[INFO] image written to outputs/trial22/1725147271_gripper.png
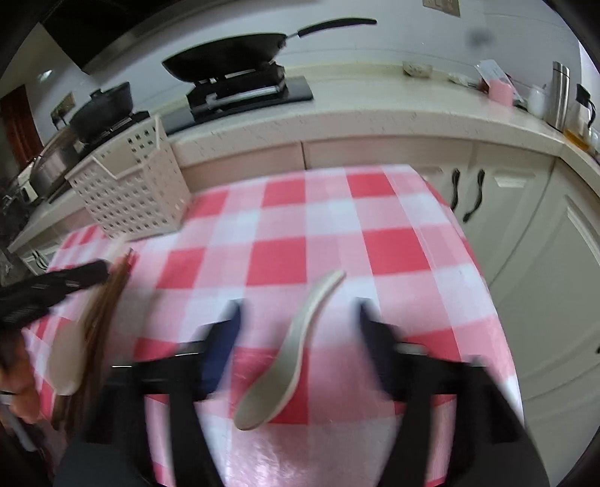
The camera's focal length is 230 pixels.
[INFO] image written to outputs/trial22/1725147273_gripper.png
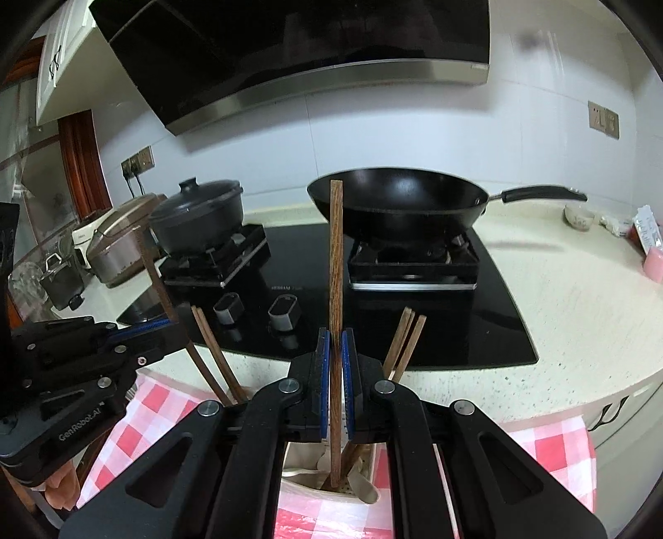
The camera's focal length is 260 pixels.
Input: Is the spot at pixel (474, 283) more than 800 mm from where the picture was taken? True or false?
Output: False
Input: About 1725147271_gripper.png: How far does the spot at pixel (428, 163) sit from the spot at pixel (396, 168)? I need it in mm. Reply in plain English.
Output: Roughly 68 mm.
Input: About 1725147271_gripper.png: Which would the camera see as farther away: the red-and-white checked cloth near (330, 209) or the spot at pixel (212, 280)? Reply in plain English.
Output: The red-and-white checked cloth near (330, 209).
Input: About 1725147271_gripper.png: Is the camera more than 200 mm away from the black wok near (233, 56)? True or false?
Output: True
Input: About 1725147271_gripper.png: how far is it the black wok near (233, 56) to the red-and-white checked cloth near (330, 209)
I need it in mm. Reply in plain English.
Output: Straight line: 373 mm.
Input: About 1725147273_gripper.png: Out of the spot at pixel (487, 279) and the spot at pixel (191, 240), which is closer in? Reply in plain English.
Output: That's the spot at pixel (487, 279).
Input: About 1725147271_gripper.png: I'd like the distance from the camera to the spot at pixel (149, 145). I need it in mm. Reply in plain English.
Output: Close to 250 mm.
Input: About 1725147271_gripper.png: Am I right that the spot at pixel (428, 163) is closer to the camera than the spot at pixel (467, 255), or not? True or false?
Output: False
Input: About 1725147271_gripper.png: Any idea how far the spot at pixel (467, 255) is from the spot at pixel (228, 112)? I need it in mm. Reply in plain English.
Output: The distance is about 376 mm.
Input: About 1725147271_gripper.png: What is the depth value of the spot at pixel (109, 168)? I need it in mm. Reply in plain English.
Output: 258 mm.
